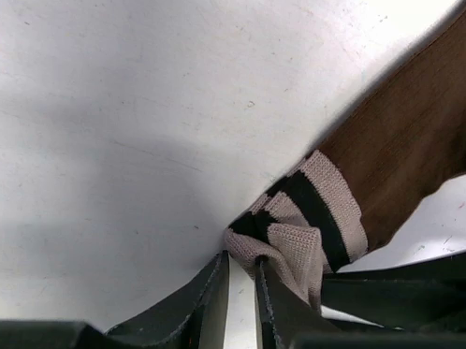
The gripper's remaining advance to be level with the sock is 72mm.
